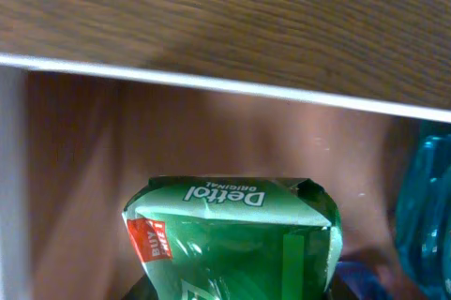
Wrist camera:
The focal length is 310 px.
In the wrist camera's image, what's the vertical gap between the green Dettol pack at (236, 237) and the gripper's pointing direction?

up by 1.2 inches

